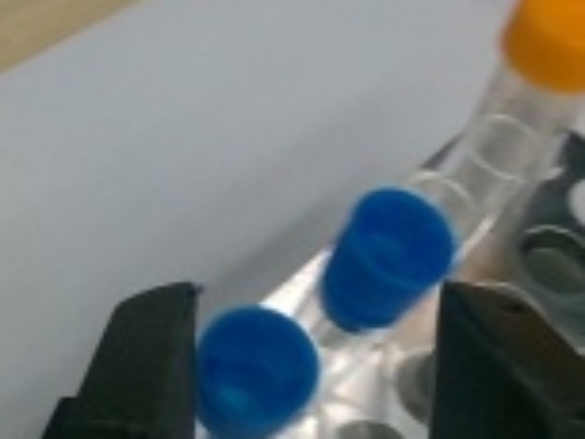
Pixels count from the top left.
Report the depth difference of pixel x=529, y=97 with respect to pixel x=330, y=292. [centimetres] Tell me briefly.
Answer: Roughly 5.8 cm farther from the camera.
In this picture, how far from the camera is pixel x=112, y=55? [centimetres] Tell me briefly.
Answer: Somewhere near 30.9 cm.
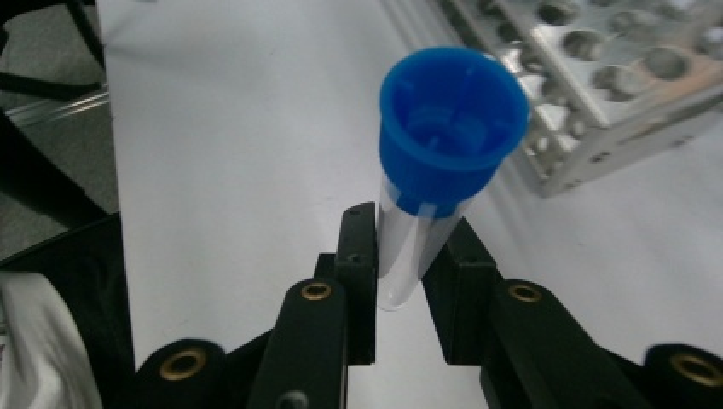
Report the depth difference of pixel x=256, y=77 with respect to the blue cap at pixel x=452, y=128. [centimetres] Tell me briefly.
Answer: Roughly 22.1 cm farther from the camera.
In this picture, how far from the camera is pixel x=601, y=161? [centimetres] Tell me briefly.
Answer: Somewhere near 18.7 cm.
